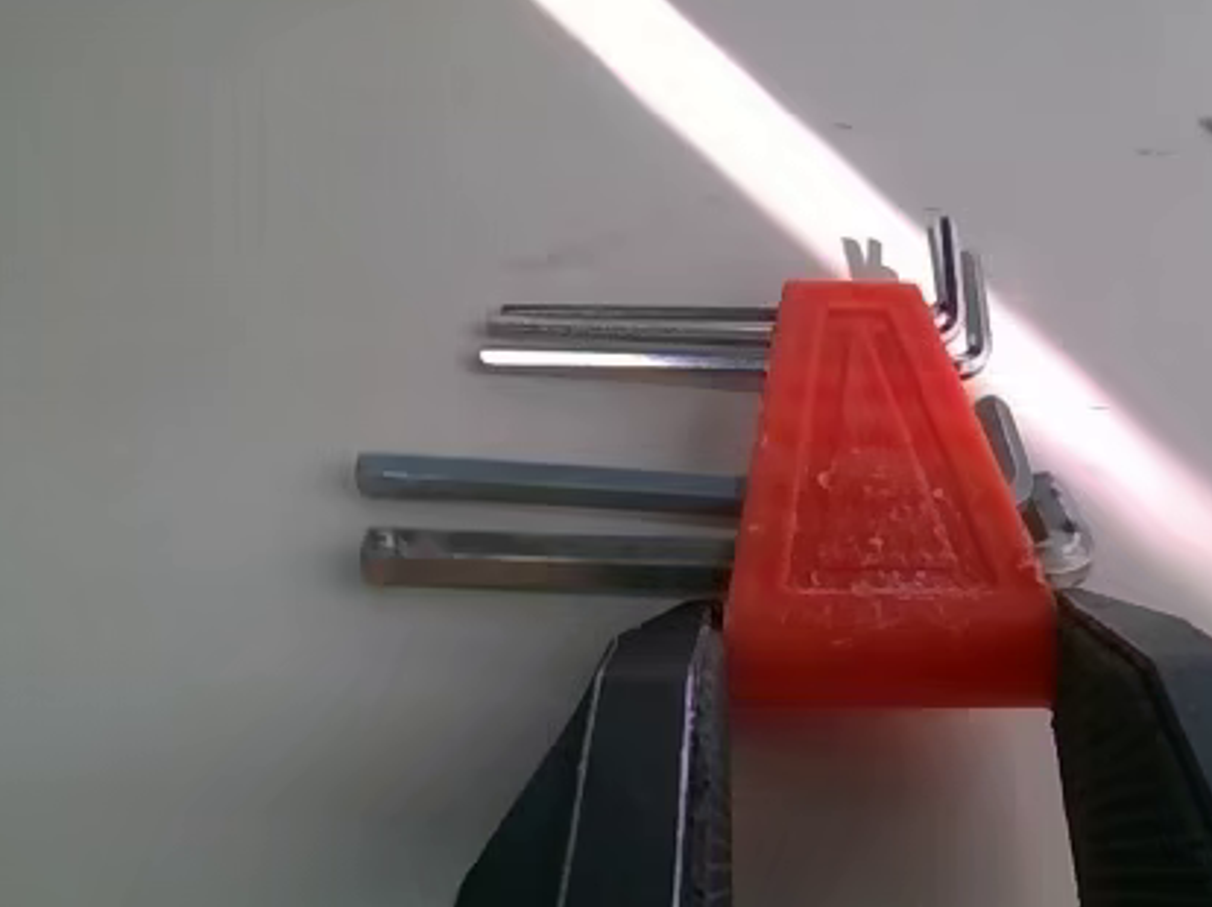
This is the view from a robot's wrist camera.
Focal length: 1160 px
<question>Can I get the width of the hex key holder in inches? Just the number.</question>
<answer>0.9</answer>
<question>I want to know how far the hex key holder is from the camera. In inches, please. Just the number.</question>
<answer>3.9</answer>
